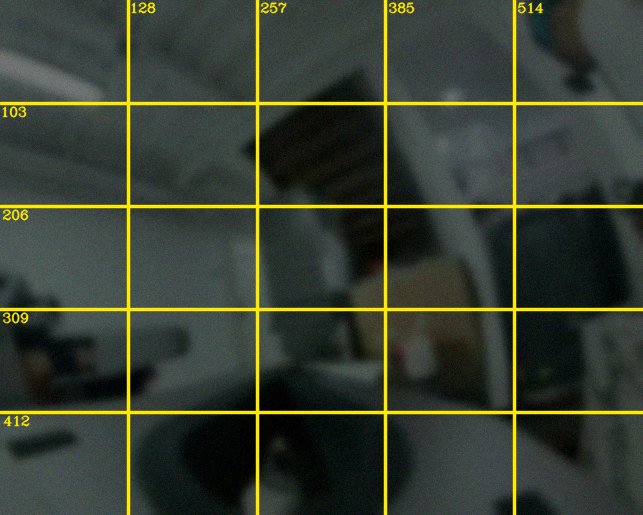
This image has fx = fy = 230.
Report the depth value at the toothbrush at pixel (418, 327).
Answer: 0.79 m
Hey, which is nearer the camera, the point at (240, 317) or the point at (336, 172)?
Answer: the point at (336, 172)
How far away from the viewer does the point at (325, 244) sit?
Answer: 1.60 m
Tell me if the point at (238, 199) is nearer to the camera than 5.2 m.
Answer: yes
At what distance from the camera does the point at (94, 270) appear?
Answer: 1.68 m
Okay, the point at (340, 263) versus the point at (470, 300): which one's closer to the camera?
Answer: the point at (470, 300)
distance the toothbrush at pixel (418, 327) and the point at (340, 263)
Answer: 0.89 m
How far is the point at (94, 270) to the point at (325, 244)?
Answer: 2.36 m
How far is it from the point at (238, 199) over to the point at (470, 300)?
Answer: 2.64 m
